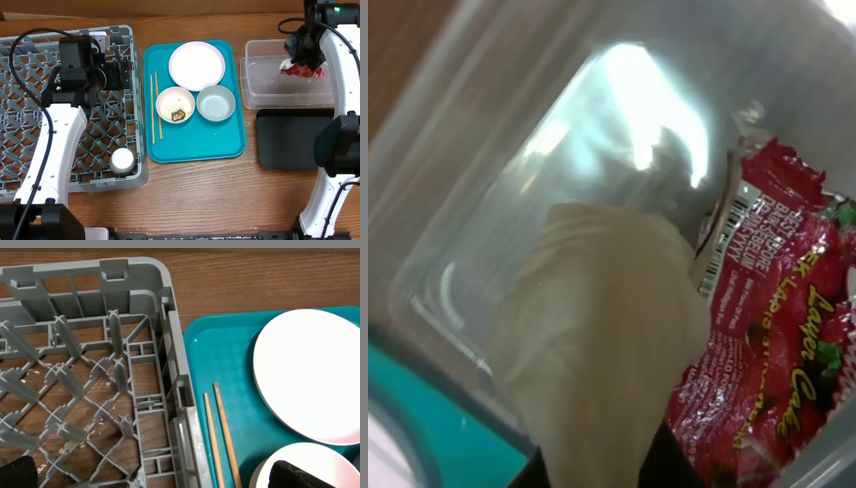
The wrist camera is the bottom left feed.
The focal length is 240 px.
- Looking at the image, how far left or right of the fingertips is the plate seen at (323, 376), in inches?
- From here, 9.0in to the right.
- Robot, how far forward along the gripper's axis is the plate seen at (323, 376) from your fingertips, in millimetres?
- The plate seen at (323, 376): 228mm.
